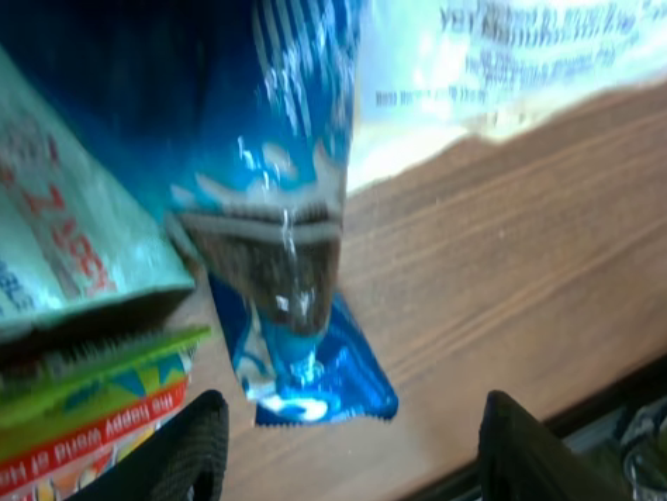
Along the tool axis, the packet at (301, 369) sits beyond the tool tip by 0.04 m.
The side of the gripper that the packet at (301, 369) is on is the left.
